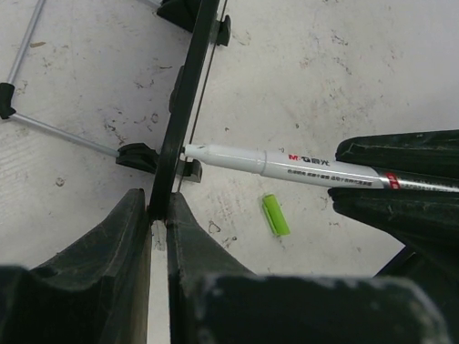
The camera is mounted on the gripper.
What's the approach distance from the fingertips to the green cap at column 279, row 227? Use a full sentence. To be level with the green cap at column 279, row 227, the gripper must still advance 0.107 m.
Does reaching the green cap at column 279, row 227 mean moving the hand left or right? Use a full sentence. The green cap at column 279, row 227 is positioned to the gripper's right.
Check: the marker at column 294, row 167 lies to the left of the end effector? No
